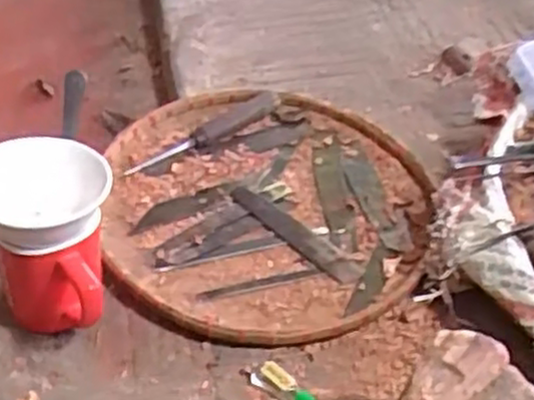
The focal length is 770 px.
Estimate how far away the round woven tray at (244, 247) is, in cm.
65.4
